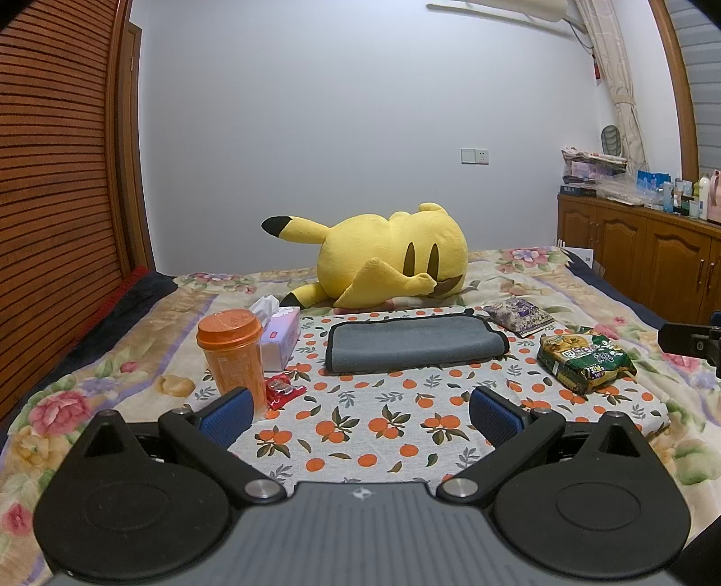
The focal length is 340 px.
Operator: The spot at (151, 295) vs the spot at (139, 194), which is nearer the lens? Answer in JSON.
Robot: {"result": "spot at (151, 295)"}
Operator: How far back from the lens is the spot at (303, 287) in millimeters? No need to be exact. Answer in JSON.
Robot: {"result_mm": 871}
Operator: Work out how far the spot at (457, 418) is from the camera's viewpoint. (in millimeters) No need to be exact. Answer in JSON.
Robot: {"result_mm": 400}
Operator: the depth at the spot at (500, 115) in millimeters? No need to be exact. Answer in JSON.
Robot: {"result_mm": 1632}
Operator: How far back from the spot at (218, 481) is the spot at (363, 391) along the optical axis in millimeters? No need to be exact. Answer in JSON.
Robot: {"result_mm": 408}
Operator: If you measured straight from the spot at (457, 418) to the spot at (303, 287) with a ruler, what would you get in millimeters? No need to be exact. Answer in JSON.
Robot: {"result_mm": 581}
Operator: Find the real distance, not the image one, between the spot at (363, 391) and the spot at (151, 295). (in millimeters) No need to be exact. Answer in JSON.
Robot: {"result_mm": 717}
